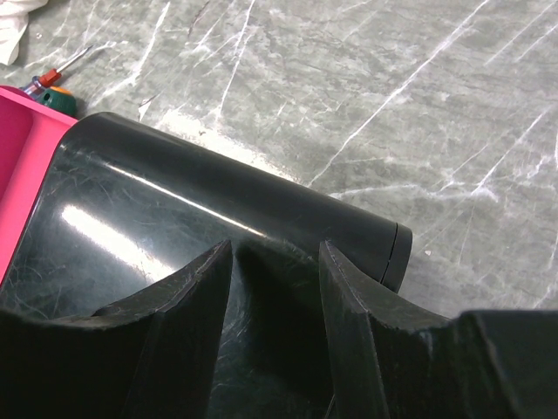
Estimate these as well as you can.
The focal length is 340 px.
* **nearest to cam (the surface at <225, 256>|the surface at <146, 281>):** surface at <225, 256>
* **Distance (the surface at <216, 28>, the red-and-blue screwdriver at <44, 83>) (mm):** 212
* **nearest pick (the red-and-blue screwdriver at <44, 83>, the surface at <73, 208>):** surface at <73, 208>
